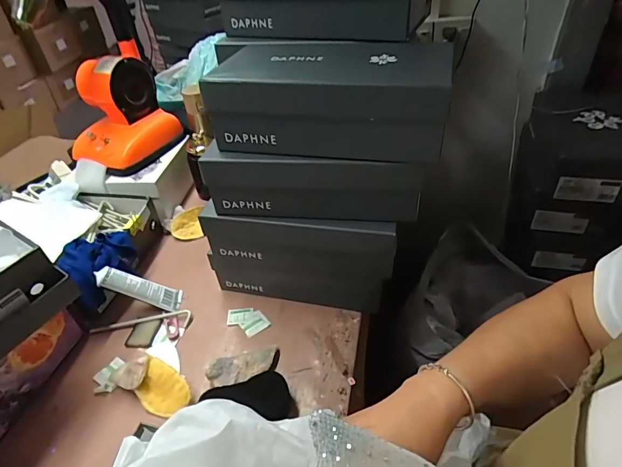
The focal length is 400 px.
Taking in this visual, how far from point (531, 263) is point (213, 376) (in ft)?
2.323

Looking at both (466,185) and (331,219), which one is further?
(466,185)

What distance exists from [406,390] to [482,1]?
906 mm

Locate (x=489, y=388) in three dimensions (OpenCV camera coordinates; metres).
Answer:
(0.147, 0.128, 0.328)

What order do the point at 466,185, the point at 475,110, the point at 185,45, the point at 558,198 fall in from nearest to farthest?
the point at 558,198, the point at 475,110, the point at 466,185, the point at 185,45

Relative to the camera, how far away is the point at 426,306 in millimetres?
708

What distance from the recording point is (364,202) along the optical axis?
0.536m

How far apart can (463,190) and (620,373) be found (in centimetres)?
85.3

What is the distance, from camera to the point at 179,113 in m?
0.995

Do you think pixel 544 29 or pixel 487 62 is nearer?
pixel 487 62

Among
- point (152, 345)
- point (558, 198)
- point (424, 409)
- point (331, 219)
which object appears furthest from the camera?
point (558, 198)

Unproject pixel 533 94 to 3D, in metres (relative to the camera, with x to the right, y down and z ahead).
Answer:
(0.546, -0.342, 0.978)

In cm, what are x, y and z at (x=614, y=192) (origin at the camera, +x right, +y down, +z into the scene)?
(54.9, -7.5, 72.2)

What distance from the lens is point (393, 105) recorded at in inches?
17.28

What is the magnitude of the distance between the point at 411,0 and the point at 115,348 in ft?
2.275

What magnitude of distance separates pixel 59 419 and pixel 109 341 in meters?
0.130

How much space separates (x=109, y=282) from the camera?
654mm

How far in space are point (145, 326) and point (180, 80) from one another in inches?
28.01

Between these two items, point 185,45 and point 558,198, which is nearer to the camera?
point 558,198

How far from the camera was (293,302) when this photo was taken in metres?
0.703

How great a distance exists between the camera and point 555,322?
1.164 feet

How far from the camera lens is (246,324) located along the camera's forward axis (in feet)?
2.231

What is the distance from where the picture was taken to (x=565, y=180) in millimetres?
728
